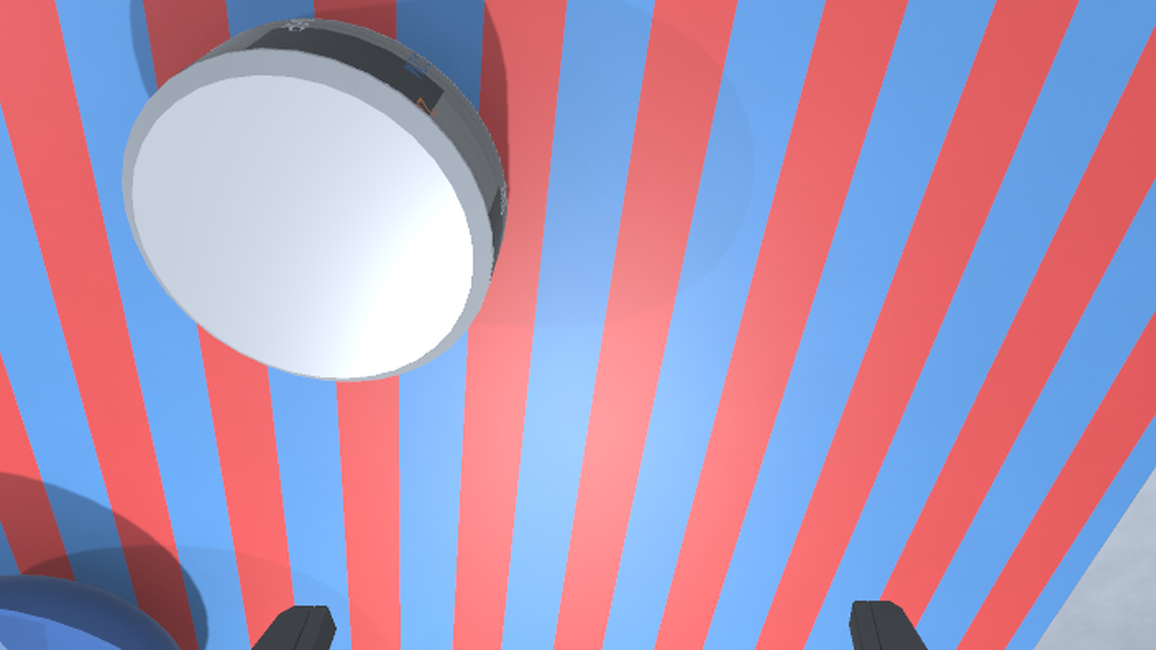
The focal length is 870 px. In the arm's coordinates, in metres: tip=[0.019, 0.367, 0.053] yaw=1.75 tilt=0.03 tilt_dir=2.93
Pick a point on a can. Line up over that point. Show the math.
Can: at (317, 199)
Going straight down, the gripper lands at: (623, 147)
Gap right in the image ≈ -0.068 m
Gap up in the image ≈ 0.003 m
Image right, in the arm's axes = (cos(yaw), sin(yaw)) = (cos(1.75), sin(1.75)) = (-0.178, 0.984)
Image up, in the arm's axes = (-sin(yaw), cos(yaw)) = (-0.984, -0.178)
Move = gap right * image right + gap up * image up = -0.068 * (-0.178, 0.984) + 0.003 * (-0.984, -0.178) = (0.009, -0.067) m
New position = tip + move = (0.019, 0.367) + (0.009, -0.067) = (0.028, 0.300) m
Distance to move = sqrt(0.009^2 + (-0.067)^2) = 0.068 m
Lined up before the move (within 0.02 m)? 0.068 >= 0.02, so no
